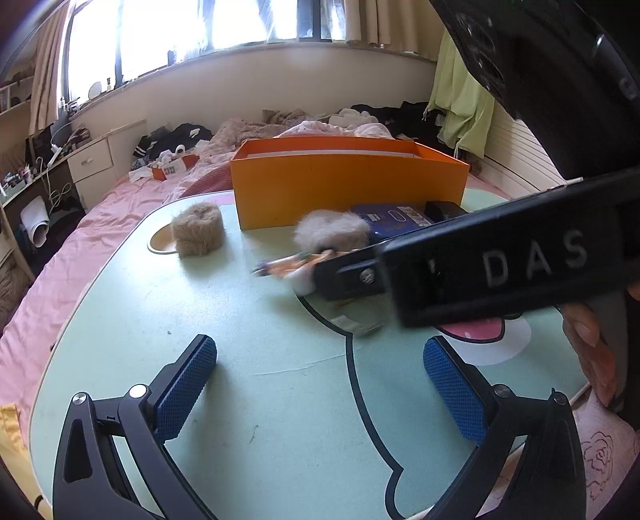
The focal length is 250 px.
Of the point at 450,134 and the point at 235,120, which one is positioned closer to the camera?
the point at 450,134

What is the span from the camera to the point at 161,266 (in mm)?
173

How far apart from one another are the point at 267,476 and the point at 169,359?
0.08 metres

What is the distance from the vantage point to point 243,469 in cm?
6.7

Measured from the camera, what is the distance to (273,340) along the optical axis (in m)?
0.12

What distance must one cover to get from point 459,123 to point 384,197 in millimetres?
1006

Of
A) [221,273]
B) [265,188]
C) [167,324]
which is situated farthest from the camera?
[265,188]

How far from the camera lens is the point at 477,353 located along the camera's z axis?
110mm

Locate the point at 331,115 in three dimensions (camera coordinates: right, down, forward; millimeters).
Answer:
(69, -817, 1134)

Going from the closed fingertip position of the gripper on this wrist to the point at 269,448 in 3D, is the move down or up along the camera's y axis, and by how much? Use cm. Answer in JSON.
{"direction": "down", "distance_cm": 3.6}

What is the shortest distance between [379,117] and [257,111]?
0.68 metres

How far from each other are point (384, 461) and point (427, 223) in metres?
0.18

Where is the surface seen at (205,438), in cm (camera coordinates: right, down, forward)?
(-4.7, 7.1, 7.6)

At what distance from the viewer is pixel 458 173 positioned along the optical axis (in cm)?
21.4

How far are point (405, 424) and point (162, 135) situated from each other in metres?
1.57

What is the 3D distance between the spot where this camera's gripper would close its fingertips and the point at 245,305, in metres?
0.05

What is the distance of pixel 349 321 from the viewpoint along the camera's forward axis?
0.439 ft

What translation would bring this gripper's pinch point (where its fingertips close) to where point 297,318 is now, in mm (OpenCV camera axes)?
(-12, -7, 5)

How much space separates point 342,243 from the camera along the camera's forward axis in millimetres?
161

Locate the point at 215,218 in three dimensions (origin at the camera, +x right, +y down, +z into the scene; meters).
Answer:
(-0.084, -0.040, 0.185)

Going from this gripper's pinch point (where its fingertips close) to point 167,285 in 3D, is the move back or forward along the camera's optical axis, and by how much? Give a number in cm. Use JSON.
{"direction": "forward", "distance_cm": 2.4}

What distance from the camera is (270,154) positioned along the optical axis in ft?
0.94

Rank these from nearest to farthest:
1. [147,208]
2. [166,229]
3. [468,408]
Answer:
[468,408] < [166,229] < [147,208]

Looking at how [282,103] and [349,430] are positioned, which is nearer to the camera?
[349,430]

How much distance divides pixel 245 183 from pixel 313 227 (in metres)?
0.07

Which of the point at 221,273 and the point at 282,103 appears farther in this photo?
the point at 282,103

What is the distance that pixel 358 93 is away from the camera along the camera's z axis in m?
1.14
